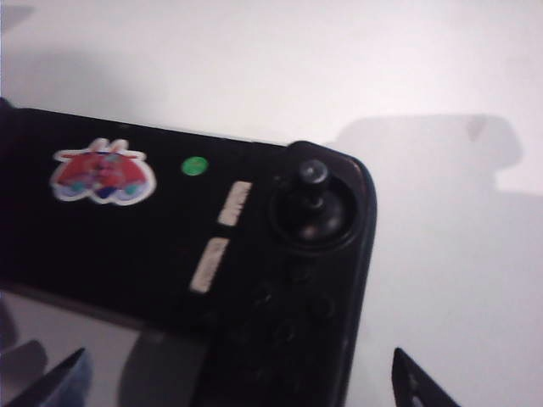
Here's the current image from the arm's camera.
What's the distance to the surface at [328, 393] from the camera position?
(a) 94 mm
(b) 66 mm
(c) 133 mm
a
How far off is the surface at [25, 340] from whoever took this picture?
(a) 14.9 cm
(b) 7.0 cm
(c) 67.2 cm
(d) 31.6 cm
a
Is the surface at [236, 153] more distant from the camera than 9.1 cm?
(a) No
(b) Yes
b
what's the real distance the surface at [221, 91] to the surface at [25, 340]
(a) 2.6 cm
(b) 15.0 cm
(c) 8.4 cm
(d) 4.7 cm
b
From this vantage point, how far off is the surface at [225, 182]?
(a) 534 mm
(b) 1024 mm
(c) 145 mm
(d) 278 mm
c
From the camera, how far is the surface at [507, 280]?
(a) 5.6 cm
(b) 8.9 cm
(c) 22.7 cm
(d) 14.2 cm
d
